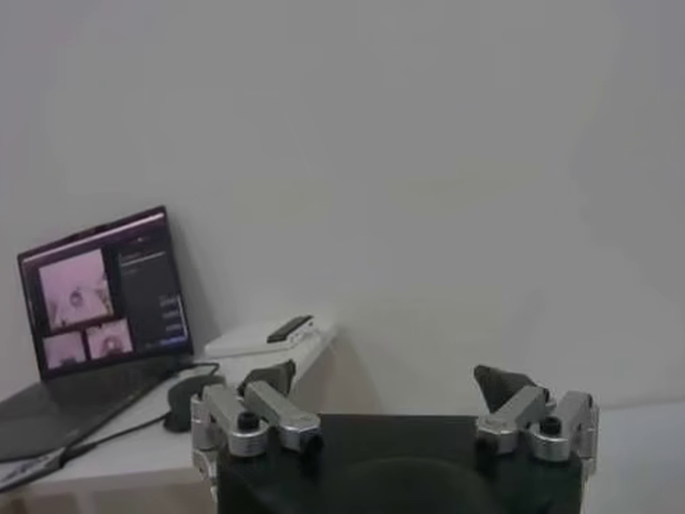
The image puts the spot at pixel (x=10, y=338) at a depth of 98.3 cm.
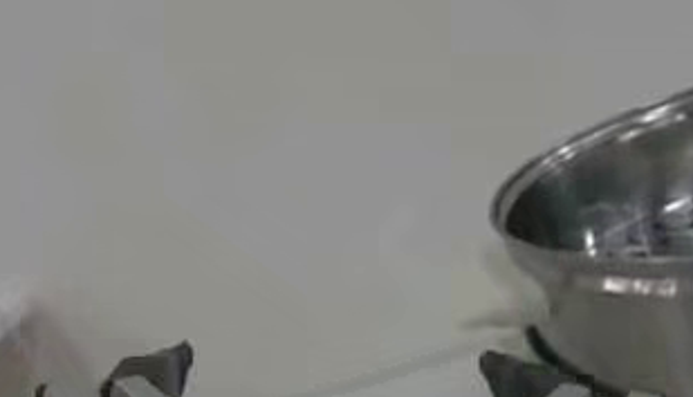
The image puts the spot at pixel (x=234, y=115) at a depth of 71.0 cm.
